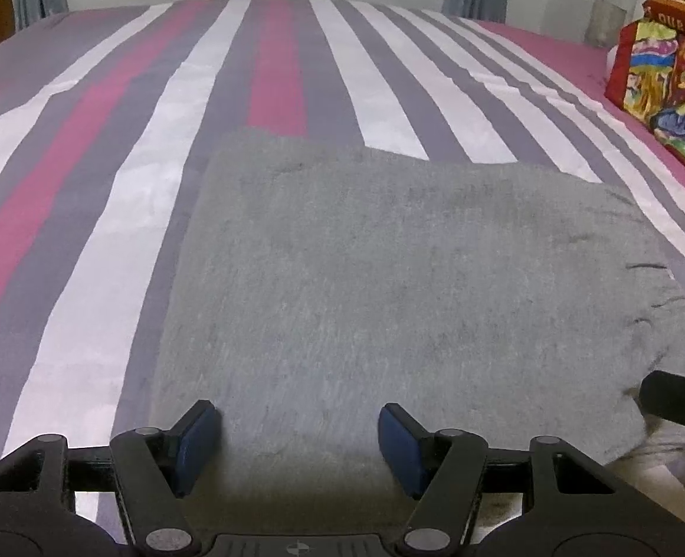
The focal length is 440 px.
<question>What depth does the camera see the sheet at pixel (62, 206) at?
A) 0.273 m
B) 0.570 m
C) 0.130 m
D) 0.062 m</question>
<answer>A</answer>
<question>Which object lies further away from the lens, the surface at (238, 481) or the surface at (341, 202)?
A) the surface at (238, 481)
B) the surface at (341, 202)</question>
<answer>B</answer>
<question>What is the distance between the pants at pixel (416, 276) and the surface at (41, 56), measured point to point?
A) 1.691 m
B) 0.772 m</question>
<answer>B</answer>
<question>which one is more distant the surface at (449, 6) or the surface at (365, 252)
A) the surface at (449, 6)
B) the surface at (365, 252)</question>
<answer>A</answer>
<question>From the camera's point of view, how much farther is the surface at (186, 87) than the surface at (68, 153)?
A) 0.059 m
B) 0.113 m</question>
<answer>B</answer>
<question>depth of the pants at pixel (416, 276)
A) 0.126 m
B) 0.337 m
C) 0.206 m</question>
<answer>C</answer>
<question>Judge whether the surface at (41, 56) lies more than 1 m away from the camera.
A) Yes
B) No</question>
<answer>B</answer>
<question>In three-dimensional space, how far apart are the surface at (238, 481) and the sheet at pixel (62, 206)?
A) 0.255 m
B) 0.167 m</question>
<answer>A</answer>
